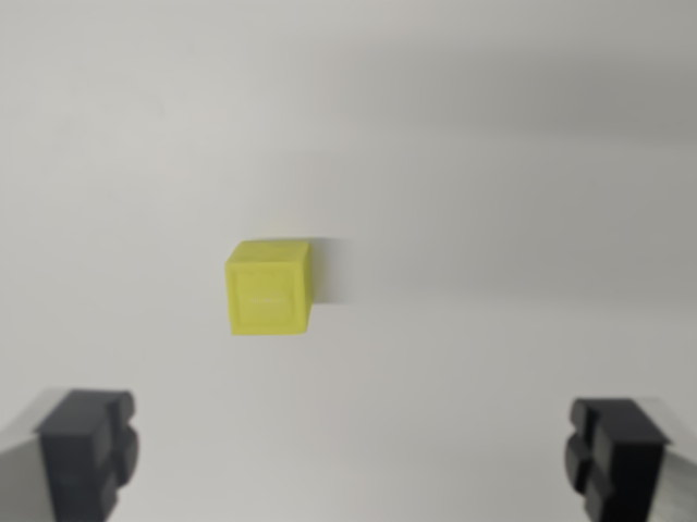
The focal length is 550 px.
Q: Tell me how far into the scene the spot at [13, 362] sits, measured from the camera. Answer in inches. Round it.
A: 18 in.
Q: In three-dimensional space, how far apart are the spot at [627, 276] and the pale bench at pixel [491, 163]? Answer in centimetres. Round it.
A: 14 cm.
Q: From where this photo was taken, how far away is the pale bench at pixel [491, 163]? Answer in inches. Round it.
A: 16 in.
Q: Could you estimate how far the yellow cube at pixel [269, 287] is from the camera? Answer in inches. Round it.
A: 15 in.
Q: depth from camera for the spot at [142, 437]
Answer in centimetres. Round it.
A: 47 cm.
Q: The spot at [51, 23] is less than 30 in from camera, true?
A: Yes.
